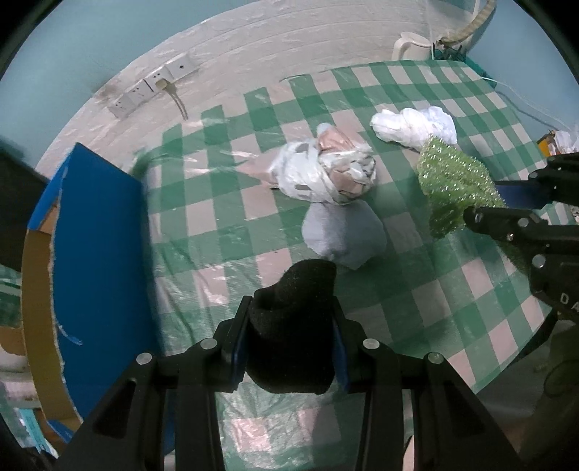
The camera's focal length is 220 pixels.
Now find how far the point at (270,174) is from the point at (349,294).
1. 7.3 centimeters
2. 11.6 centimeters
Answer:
2. 11.6 centimeters
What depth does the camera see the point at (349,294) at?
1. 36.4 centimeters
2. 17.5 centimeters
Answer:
2. 17.5 centimeters
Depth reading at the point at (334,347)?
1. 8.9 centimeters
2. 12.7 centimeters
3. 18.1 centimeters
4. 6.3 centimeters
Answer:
1. 8.9 centimeters
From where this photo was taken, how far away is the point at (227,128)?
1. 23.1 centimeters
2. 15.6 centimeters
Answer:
1. 23.1 centimeters
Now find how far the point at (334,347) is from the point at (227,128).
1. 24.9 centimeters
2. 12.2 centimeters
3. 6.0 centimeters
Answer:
1. 24.9 centimeters
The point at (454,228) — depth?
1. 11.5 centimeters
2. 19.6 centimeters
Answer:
1. 11.5 centimeters
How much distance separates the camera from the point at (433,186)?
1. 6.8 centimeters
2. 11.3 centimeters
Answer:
2. 11.3 centimeters
